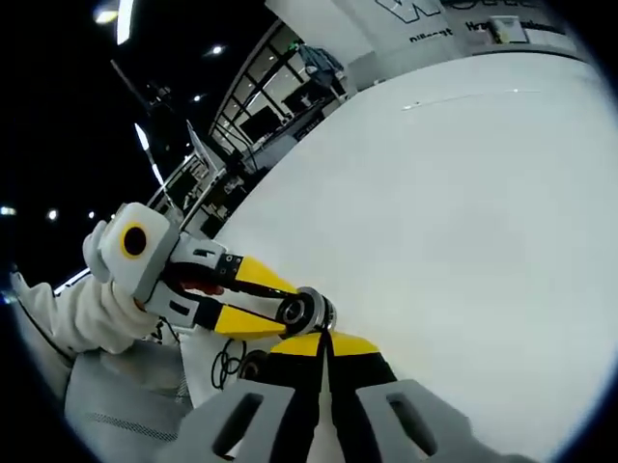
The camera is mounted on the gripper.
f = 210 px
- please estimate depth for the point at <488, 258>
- about 8.6 centimetres
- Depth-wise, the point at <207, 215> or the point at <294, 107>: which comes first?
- the point at <294, 107>
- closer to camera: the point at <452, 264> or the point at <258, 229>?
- the point at <452, 264>
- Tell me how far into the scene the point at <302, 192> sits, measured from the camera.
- about 31.6 centimetres
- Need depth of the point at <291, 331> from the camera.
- about 11.5 centimetres
